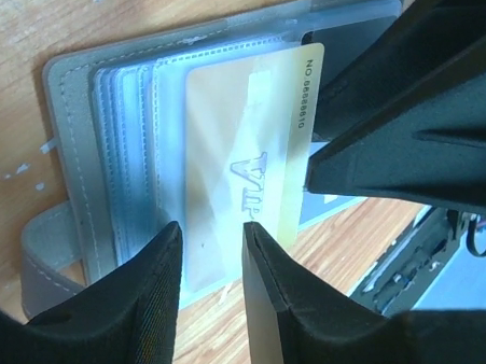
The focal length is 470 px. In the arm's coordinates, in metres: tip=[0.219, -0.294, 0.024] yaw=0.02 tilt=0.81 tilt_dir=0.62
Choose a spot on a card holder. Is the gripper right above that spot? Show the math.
Card holder: at (69, 152)
Spot straight below the gripper: (196, 217)
Gap right in the picture ≈ -0.037 m
Gap up in the picture ≈ 0.031 m
Picture right, in the arm's axes = (cos(yaw), sin(yaw)) = (cos(0.02), sin(0.02)) = (1.000, 0.020)
Picture up, in the arm's axes = (-sin(yaw), cos(yaw)) = (-0.020, 1.000)
Move = gap right × picture right + gap up × picture up = -0.037 × (1.000, 0.020) + 0.031 × (-0.020, 1.000) = (-0.038, 0.030) m
Target = tip + move = (0.219, -0.294) + (-0.038, 0.030) = (0.181, -0.264) m
Distance to move = √((-0.038)² + 0.030²) = 0.048 m
Lined up (within 0.02 m)? 0.048 ≥ 0.02, so no
